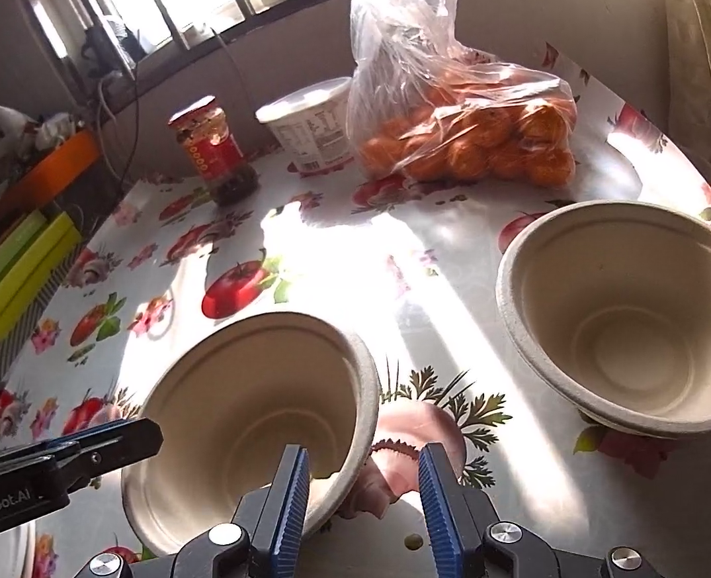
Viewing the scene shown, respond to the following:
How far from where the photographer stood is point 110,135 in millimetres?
696

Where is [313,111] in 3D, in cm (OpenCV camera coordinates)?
(-4.4, -19.2, 40.7)

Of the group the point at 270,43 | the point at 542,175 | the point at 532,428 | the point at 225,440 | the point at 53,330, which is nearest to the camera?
the point at 532,428

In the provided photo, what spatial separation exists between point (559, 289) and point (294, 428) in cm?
15.1

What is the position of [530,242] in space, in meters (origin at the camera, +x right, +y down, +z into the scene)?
(0.080, -0.023, 0.174)

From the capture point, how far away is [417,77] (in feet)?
1.085

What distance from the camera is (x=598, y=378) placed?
0.164 m

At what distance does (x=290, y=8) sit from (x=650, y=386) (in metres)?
0.664

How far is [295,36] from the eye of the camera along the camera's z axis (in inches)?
21.73

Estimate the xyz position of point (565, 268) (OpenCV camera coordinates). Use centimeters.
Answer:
(10.2, -1.3, 18.1)

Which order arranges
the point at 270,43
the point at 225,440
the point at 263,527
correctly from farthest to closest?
the point at 270,43 > the point at 225,440 > the point at 263,527

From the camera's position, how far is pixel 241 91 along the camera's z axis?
622mm

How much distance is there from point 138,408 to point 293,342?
6.48 inches

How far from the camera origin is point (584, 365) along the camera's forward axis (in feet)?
0.555

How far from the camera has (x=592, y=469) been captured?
0.135 meters

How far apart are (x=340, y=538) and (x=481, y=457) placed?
72 mm

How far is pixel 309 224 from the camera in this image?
373 millimetres

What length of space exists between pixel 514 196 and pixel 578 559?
28.0 centimetres

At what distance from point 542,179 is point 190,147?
0.390 metres

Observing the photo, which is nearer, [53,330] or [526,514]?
[526,514]

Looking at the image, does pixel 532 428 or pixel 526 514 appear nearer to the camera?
pixel 526 514

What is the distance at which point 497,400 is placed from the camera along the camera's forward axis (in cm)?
17.8

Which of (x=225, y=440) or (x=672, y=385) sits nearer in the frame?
(x=672, y=385)
